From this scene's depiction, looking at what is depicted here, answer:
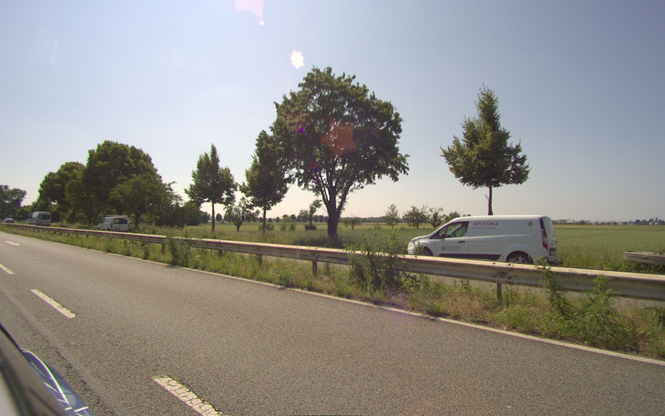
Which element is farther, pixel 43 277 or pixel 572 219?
pixel 572 219

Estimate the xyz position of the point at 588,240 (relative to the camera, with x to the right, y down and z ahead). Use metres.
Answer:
(7.00, 0.88, 9.27)

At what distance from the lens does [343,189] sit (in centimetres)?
2502

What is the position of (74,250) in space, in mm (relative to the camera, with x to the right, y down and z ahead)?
(-11733, 1943, 16015)

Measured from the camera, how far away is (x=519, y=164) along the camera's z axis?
61.3 feet

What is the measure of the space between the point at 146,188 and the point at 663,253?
5073 cm

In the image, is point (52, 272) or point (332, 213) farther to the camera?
point (332, 213)

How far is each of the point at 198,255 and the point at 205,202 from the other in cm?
3013

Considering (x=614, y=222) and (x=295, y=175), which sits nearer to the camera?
(x=614, y=222)

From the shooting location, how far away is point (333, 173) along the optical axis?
83.7 feet

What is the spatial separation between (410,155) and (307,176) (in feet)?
28.5

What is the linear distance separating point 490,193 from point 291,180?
48.3 ft

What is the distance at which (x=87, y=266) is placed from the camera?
1043cm

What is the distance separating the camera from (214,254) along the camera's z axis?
461 inches

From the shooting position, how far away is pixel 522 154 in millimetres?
18837

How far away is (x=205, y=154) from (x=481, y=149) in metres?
30.4

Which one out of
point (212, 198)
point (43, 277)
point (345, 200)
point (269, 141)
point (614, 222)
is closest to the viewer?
point (43, 277)

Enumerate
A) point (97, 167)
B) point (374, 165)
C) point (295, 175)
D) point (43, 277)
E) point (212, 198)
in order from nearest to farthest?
point (43, 277) < point (374, 165) < point (295, 175) < point (212, 198) < point (97, 167)

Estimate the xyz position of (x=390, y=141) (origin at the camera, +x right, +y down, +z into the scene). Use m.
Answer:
(3.73, -3.72, 20.33)

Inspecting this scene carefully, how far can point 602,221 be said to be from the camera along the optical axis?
9.19 meters

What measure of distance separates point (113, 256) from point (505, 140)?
19.7 m

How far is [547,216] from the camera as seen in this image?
10.0 m

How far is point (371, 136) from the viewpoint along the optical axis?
2092 centimetres
